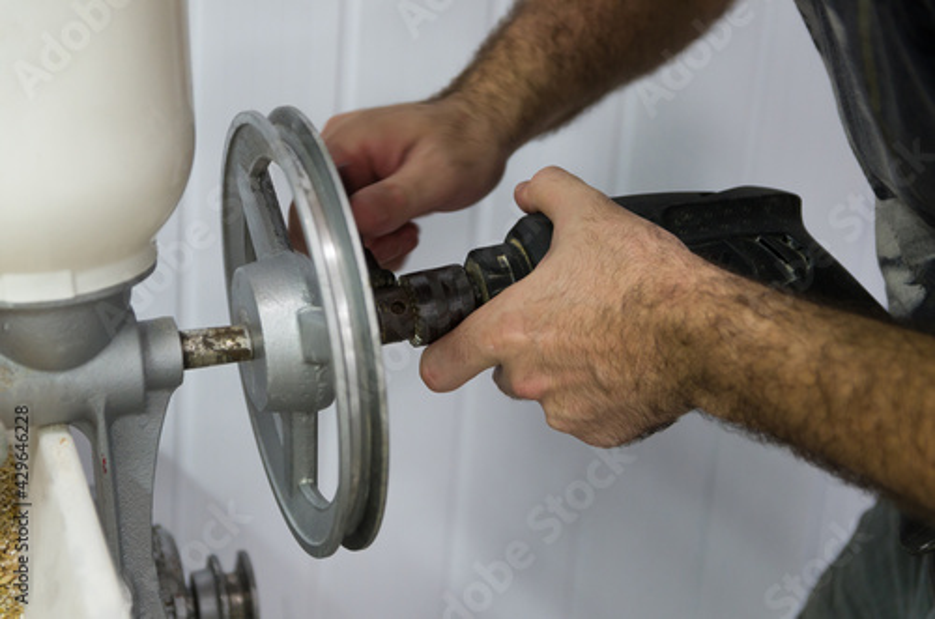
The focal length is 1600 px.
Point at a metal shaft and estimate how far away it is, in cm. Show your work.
Location: (215, 346)
Endpoints: (182, 350), (251, 343)
Span in the image = √((251 - 182)² + (350 - 343)²) = 69 px
Real span ≈ 3.7 cm
Distance from the camera = focal length · real span / span in the image = 1600 · 3.7 / 69 = 85.8 cm
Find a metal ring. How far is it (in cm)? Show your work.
Location: (305, 330)
Endpoints: (272, 116), (346, 547)
Span in the image = √((346 - 272)² + (547 - 116)²) = 437 px
Real span ≈ 22.5 cm
Distance from the camera = focal length · real span / span in the image = 1600 · 22.5 / 437 = 82.4 cm
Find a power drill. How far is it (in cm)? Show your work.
Location: (690, 217)
Endpoints: (376, 292), (814, 240)
Span in the image = √((814 - 376)² + (292 - 240)²) = 441 px
Real span ≈ 26.7 cm
Distance from the camera = focal length · real span / span in the image = 1600 · 26.7 / 441 = 96.9 cm
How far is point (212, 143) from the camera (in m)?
1.259
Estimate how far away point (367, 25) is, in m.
1.268
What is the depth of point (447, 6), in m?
1.286
